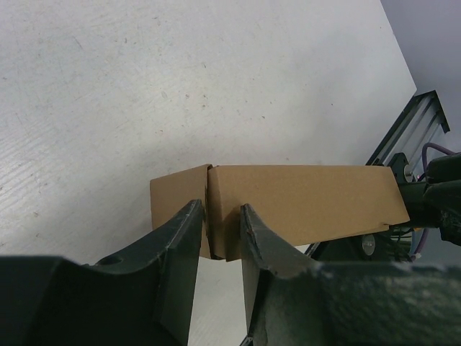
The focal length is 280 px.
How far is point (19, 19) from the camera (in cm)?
18.6
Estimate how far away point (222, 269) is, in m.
0.25
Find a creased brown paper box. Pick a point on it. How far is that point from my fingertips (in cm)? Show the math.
Where the fingertips would meet: pixel (219, 208), depth ≈ 14.9 cm
Creased brown paper box: pixel (310, 205), depth ≈ 17.8 cm
Ahead = object depth − fingertip depth = 17.8 − 14.9 = 2.9 cm
Right of the fingertips ≈ 5.6 cm
Down from the fingertips ≈ 0.1 cm
Straight-line distance = √(ahead² + right² + down²) = √(2.9² + 5.6² + 0.1²) = 6.3 cm
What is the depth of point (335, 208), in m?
0.19
